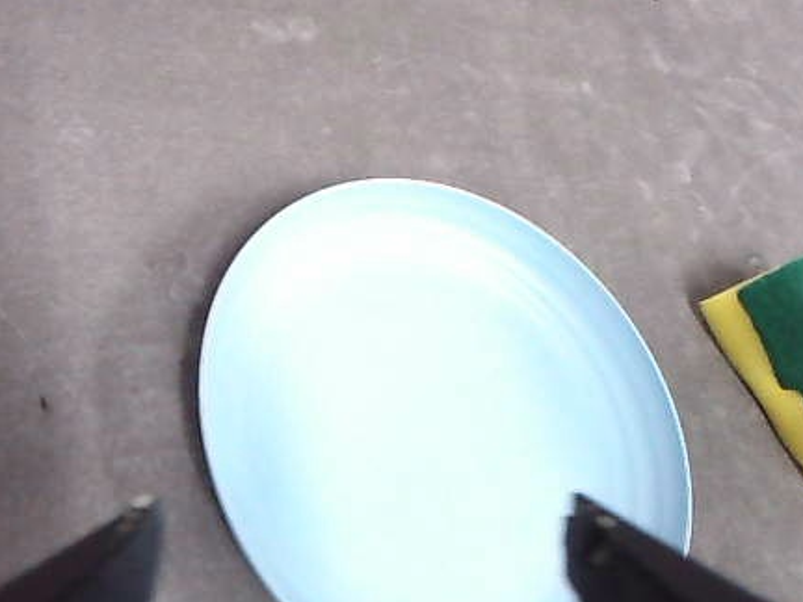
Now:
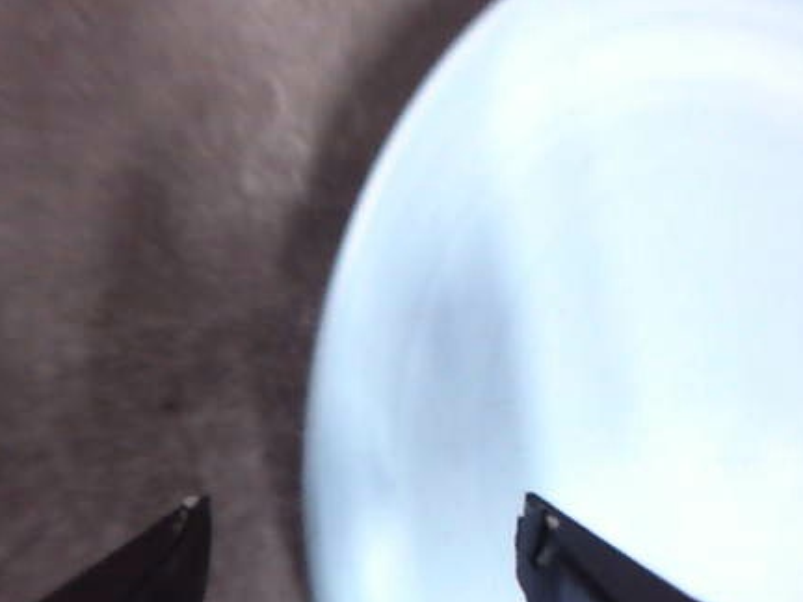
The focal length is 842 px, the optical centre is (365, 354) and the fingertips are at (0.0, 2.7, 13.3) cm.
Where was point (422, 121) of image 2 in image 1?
[249, 265]
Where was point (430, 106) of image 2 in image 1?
[253, 258]
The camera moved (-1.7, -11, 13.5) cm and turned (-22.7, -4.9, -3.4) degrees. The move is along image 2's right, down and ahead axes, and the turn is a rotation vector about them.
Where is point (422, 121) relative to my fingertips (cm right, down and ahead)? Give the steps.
In image 1: (249, 265)
Lens distortion: small
With the camera's turn undone = (249, 265) rotated by (22.7, 4.9, 3.4) degrees = (329, -111)
Parallax in y = -111 - 121 = -232 px
Pixels from centre = -111 - 354 = -465 px
Depth = (focal length * move down - pixels from centre * move ahead) / parallax = (842 * (-11) - (-465) * 13.5) / (-232) = (-9262 - (-6277.5)) / (-232) = -2984.5 / (-232) = 12.9 cm
Right of the camera = (x - centre x) * depth / focal length = (422 - 365) * 12.9 / 842 = 0.9 cm
Down from the camera = (y - centre y) * depth / focal length = (121 - 354) * 12.9 / 842 = -3.6 cm
From the fingertips = (right, down, depth) - fingertips = (0.9, -3.6, 12.9) - (0.0, 2.7, 13.3) = (0.9, -6.3, -0.4) cm
Between the fingers? no
